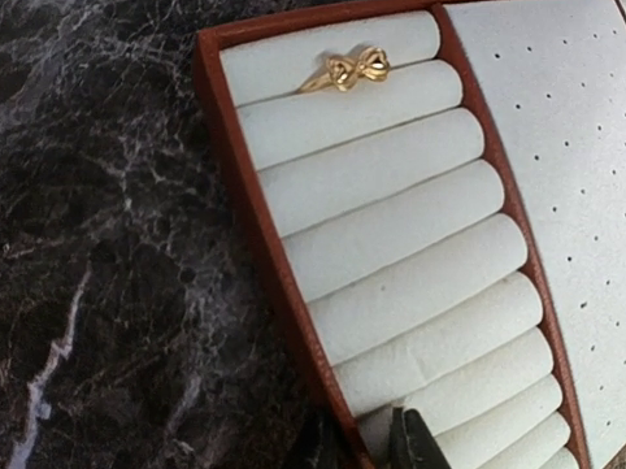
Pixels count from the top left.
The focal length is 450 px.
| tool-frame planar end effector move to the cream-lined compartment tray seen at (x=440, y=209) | 1.7 centimetres right, 4.4 centimetres up |
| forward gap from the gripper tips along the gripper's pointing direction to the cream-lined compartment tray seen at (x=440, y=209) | 2.5 centimetres |
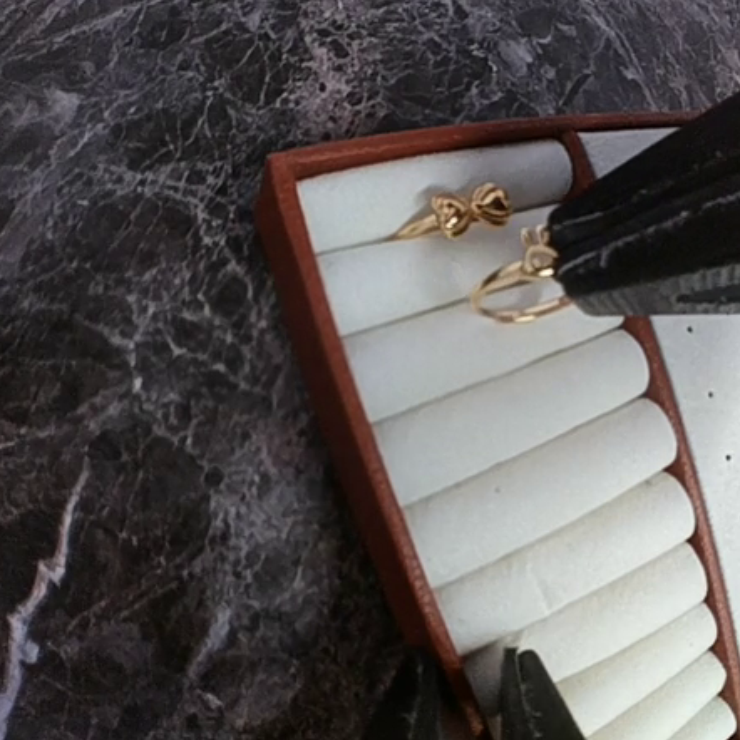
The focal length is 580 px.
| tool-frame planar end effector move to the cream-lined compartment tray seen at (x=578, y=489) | 1.8 centimetres right, 2.8 centimetres up |
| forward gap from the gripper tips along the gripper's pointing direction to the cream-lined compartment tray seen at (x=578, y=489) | 1.8 centimetres |
